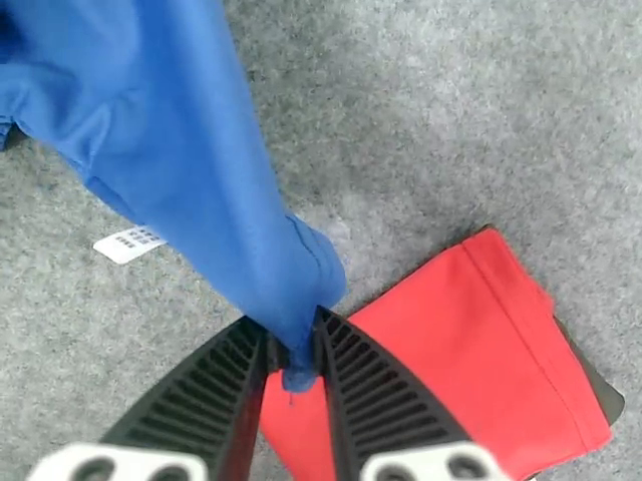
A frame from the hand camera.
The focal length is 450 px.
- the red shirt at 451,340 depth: 25cm
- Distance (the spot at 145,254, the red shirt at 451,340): 17cm
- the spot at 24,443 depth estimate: 25cm
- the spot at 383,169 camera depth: 26cm
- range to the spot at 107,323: 25cm
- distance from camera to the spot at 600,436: 25cm
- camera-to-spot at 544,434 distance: 25cm
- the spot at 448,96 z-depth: 26cm
